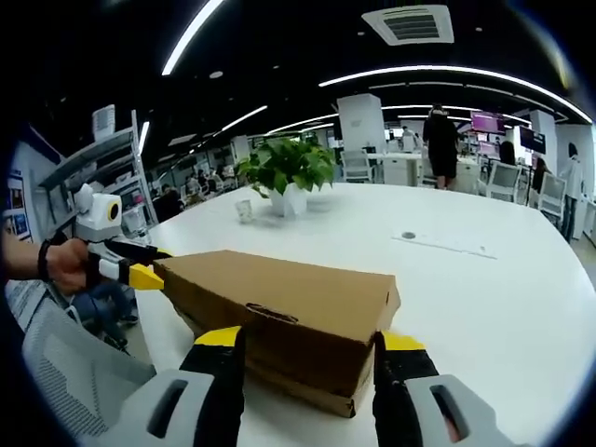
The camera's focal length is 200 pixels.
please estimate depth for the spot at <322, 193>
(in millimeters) 1018 millimeters
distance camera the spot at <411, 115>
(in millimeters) 4737 millimeters
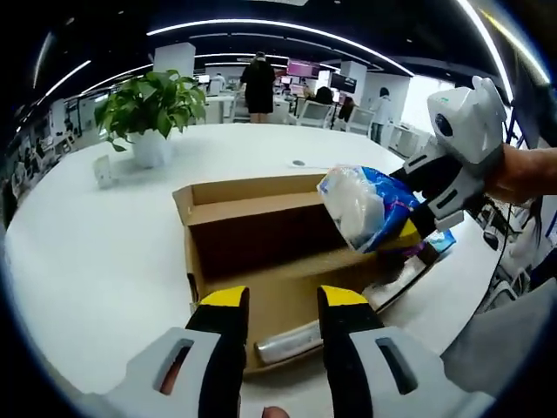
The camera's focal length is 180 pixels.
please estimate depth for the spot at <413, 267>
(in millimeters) 195 millimeters
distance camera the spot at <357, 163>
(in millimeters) 660 millimeters
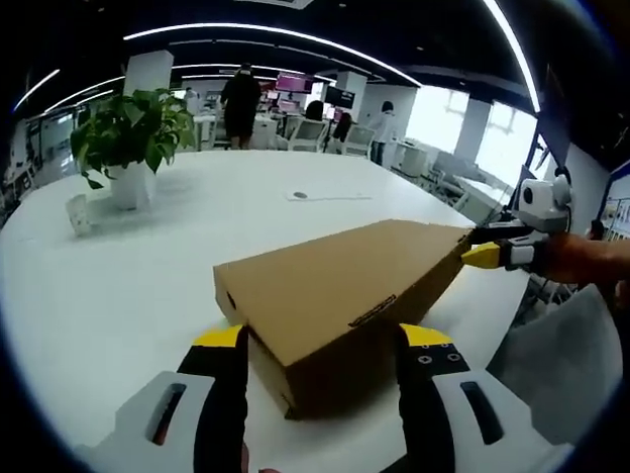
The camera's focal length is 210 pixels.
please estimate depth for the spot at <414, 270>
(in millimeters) 148 millimeters
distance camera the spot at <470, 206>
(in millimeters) 2389 millimeters
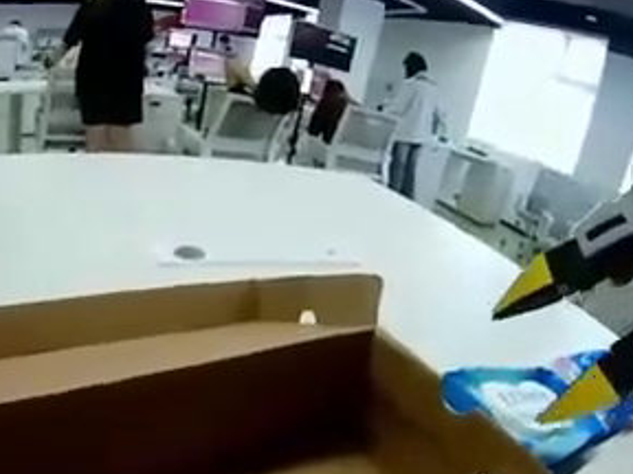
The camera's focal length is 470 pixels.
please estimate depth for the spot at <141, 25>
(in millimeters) 2448 millimeters
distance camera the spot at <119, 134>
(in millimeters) 2673 millimeters
